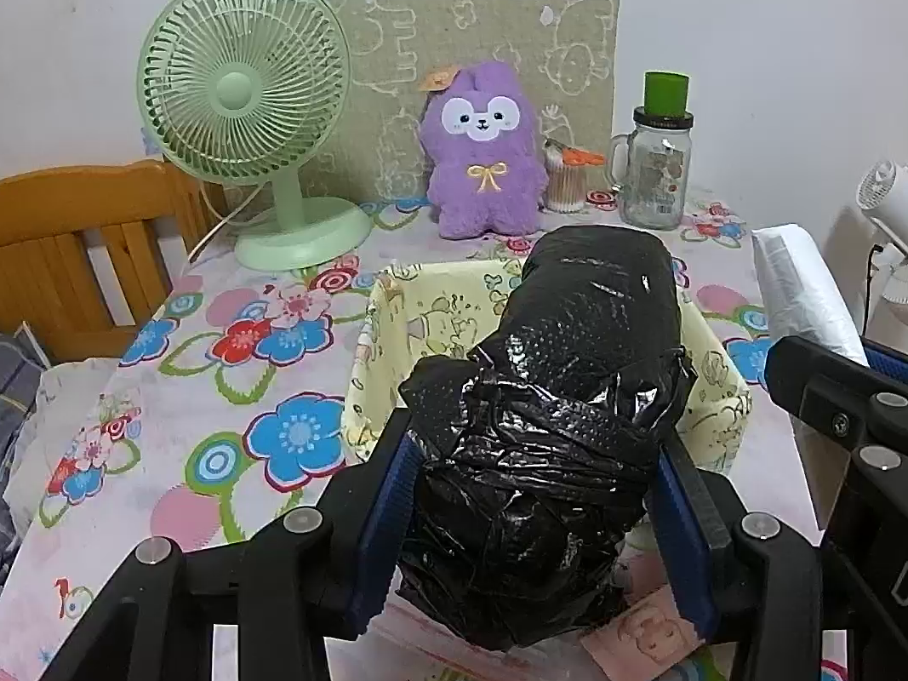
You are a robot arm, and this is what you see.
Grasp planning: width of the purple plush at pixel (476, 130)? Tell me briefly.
About 12.5 centimeters across.
